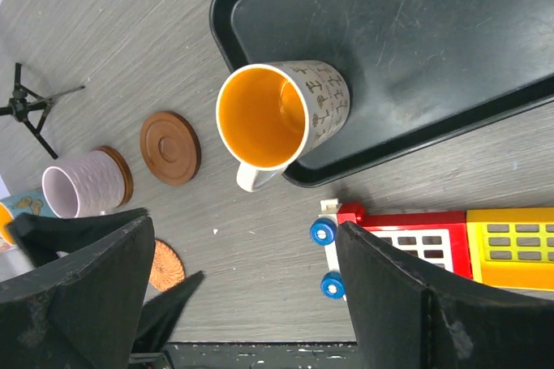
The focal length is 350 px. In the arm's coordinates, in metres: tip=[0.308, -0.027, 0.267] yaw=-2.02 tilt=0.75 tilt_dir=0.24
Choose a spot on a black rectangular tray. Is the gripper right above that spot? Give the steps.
Black rectangular tray: at (454, 52)
Spot straight below the gripper: (376, 129)
Error right in the image: about 0.060 m
Error up in the image: about 0.074 m
Image right, in the arm's axes = (cos(yaw), sin(yaw)) = (cos(-2.02), sin(-2.02)) = (-0.434, -0.901)
Image up, in the arm's axes = (-sin(yaw), cos(yaw)) = (0.901, -0.434)
Move = error right * image right + error up * image up = 0.060 * (-0.434, -0.901) + 0.074 * (0.901, -0.434) = (0.041, -0.086) m
New position = tip + move = (0.308, -0.027) + (0.041, -0.086) = (0.349, -0.113) m
Length of the move = sqrt(0.041^2 + (-0.086)^2) = 0.095 m
Lined up (within 0.02 m)? 0.095 >= 0.02, so no
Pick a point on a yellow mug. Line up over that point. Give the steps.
Yellow mug: at (282, 99)
Spot straight below the gripper: (376, 129)
Error right in the image: about -0.094 m
Error up in the image: about 0.028 m
Image right, in the arm's axes = (cos(yaw), sin(yaw)) = (cos(-2.02), sin(-2.02)) = (-0.434, -0.901)
Image up, in the arm's axes = (-sin(yaw), cos(yaw)) = (0.901, -0.434)
Move = error right * image right + error up * image up = -0.094 * (-0.434, -0.901) + 0.028 * (0.901, -0.434) = (0.066, 0.073) m
New position = tip + move = (0.308, -0.027) + (0.066, 0.073) = (0.374, 0.046) m
Length of the move = sqrt(0.066^2 + 0.073^2) = 0.098 m
Already lined up (within 0.02 m)? 0.098 >= 0.02, so no
